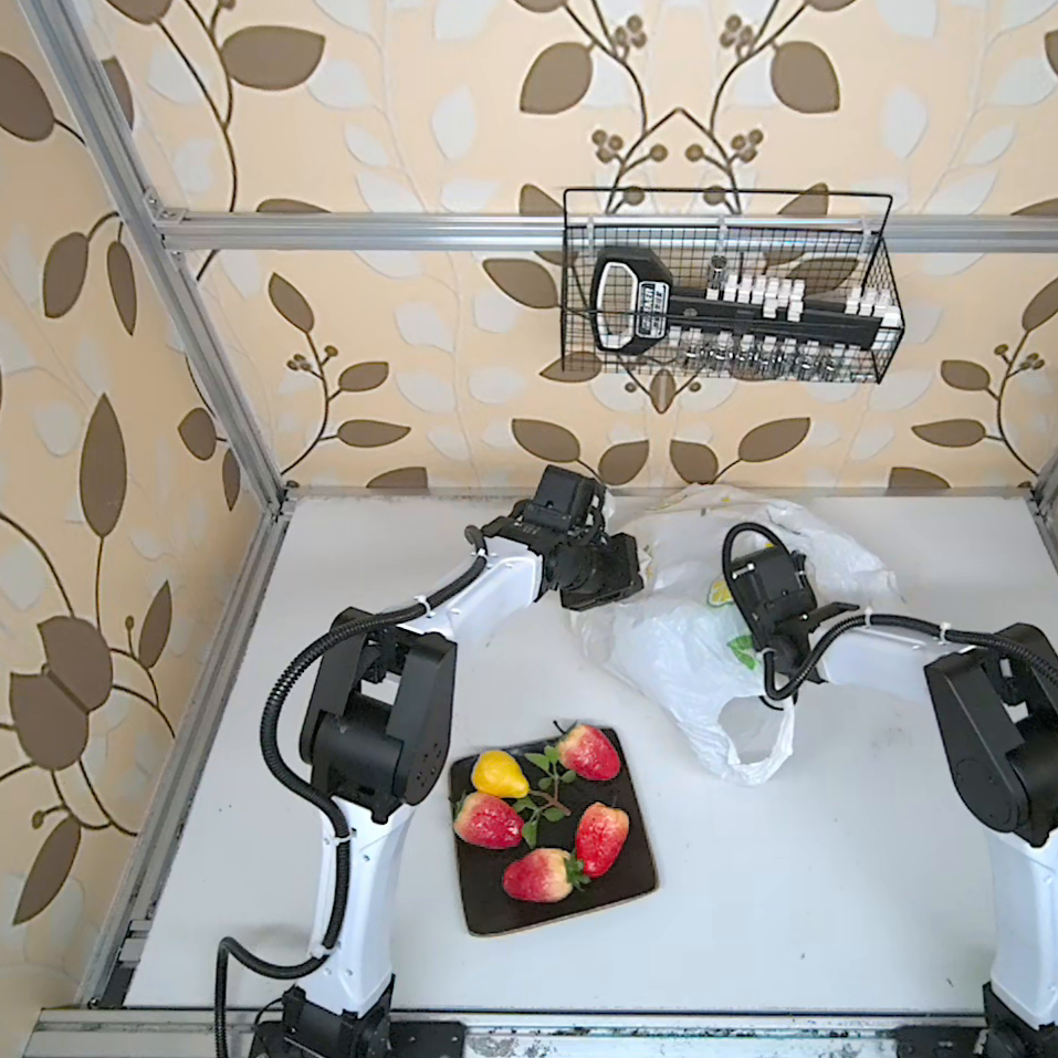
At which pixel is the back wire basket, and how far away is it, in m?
(641, 302), 0.856 m
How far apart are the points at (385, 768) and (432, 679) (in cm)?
7.3
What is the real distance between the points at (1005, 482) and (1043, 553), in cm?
14.4
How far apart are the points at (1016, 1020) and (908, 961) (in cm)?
18.2
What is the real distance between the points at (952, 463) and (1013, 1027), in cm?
79.7
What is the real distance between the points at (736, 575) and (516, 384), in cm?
45.5
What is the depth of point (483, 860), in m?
0.866
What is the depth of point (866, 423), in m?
1.171
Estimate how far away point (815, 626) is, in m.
0.753
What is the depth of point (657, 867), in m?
0.873
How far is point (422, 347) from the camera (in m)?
1.076
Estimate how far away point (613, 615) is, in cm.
92.6
